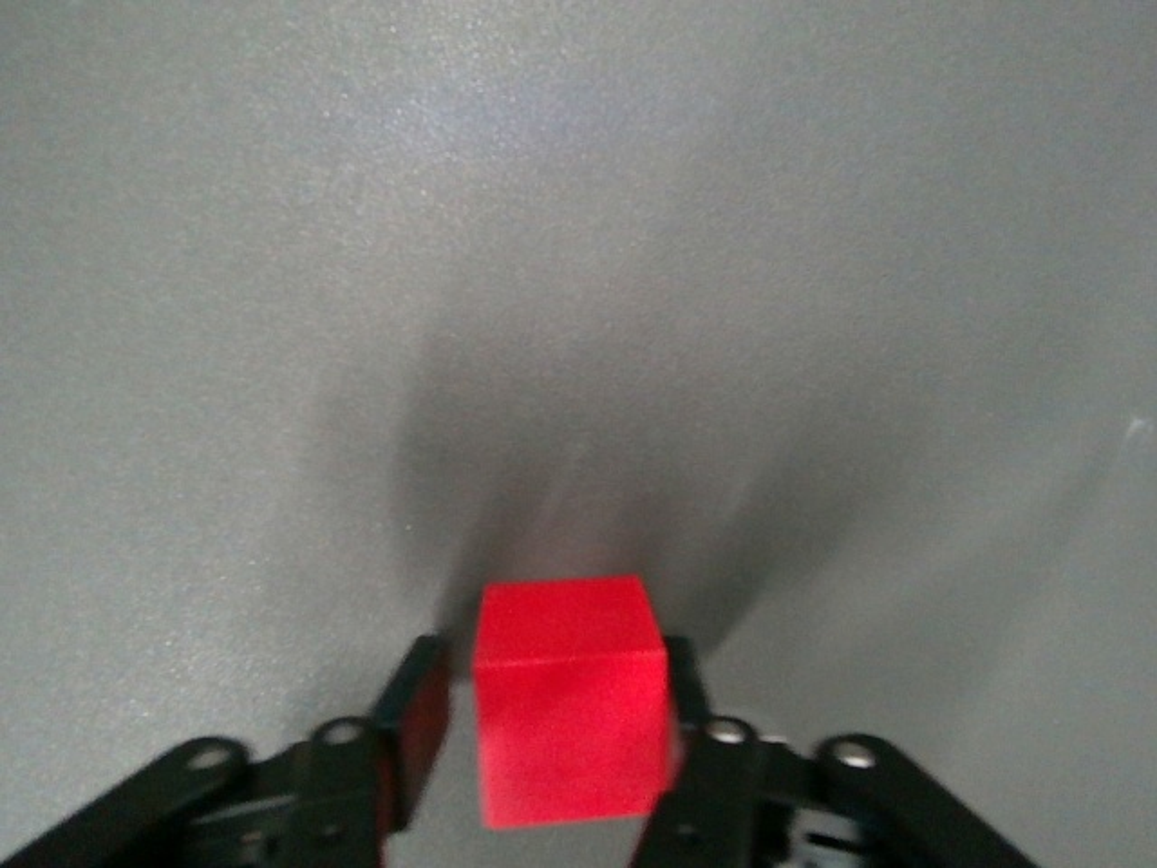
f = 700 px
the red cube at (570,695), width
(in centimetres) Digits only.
3
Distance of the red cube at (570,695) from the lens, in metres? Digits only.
0.12
